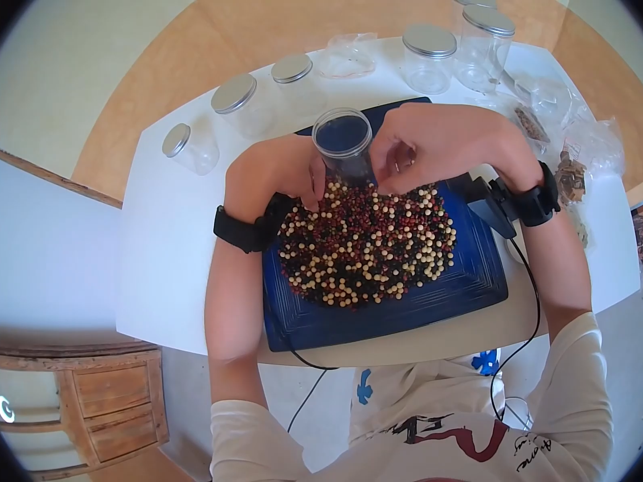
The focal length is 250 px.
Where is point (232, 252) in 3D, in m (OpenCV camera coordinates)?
(-0.089, 0.012, 0.237)

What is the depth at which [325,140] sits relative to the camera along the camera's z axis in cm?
28.5

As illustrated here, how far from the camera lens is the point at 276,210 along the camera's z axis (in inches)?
10.52

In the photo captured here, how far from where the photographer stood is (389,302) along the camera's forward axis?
283mm

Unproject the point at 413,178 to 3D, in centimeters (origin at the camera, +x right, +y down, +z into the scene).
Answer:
(7.7, -5.3, 19.4)

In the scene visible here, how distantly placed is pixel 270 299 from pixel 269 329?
1.60 inches

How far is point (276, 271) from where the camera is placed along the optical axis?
32.6 centimetres

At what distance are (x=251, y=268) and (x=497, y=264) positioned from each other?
11.17 inches

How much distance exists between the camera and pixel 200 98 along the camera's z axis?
0.522 m

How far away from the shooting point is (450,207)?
28.1 cm

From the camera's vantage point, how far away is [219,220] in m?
0.224

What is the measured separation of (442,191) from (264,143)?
223mm

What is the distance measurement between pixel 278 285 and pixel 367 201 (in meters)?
0.159

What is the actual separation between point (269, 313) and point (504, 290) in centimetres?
30.1

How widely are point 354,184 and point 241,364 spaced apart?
0.894 feet

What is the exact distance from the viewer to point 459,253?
269 mm

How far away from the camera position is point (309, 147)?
0.257 metres

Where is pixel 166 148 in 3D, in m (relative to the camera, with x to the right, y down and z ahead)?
(-0.267, -0.159, 0.343)
